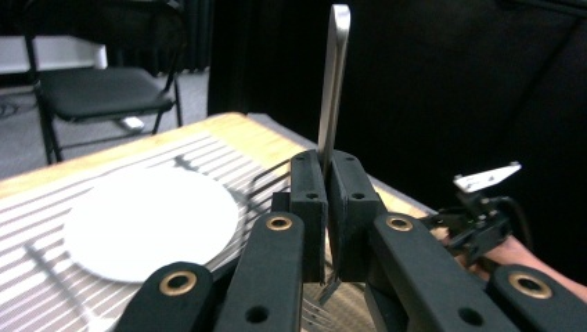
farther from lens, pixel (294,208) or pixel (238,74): Pixel (238,74).
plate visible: Yes.
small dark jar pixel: Small dark jar not found.
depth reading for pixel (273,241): 6.5 cm.
